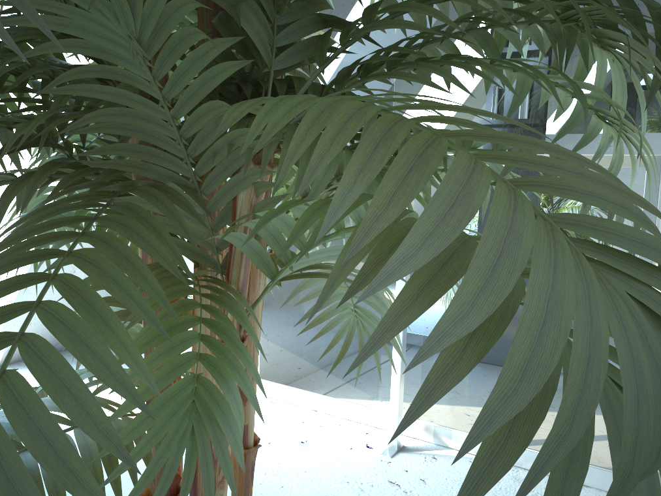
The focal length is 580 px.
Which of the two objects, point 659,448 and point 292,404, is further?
point 292,404

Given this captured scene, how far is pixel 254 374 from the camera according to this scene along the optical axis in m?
0.44

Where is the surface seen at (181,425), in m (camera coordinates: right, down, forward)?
(-0.10, 0.12, 0.39)

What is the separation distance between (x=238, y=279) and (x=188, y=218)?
69 millimetres

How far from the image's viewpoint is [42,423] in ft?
0.95

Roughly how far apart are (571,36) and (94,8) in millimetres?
436

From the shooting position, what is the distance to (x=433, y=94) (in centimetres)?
169

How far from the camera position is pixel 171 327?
0.42 meters

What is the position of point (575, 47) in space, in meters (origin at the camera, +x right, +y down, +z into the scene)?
(0.63, -0.51, 1.48)

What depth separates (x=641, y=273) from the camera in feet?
0.64

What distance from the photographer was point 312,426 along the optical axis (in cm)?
185

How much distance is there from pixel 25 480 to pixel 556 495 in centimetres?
24

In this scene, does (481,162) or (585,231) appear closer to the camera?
(585,231)

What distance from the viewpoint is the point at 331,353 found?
1.93 metres

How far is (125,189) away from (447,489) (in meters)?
1.30

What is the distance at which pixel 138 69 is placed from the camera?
41 centimetres

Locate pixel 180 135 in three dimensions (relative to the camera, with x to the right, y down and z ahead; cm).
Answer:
(-12, -9, 45)

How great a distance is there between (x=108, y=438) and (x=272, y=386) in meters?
1.82

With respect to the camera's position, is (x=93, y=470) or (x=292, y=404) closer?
(x=93, y=470)

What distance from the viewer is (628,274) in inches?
7.7

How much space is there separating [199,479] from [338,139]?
0.49 metres

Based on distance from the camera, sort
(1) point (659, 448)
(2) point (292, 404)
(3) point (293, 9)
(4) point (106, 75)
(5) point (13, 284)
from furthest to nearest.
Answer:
(2) point (292, 404) → (3) point (293, 9) → (4) point (106, 75) → (5) point (13, 284) → (1) point (659, 448)

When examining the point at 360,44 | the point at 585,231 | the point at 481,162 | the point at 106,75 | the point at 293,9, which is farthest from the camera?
the point at 360,44
